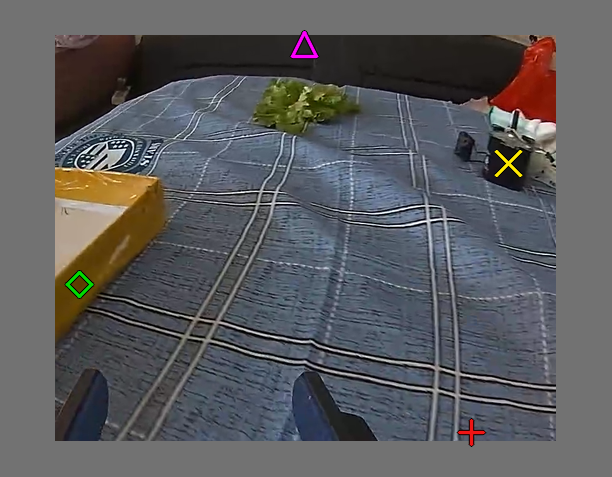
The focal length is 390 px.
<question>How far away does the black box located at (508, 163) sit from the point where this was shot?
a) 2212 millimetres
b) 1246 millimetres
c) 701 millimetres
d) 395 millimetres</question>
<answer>d)</answer>
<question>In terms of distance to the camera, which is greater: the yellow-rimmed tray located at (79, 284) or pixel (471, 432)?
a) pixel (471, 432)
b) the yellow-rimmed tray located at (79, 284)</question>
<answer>b)</answer>
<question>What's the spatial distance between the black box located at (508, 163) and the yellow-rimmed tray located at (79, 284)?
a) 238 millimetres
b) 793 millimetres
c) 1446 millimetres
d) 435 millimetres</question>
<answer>d)</answer>
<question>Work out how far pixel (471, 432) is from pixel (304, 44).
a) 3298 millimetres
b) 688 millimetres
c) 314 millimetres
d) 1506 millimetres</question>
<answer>d)</answer>
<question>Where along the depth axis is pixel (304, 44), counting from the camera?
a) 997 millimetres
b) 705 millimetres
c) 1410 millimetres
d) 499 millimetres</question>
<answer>c)</answer>
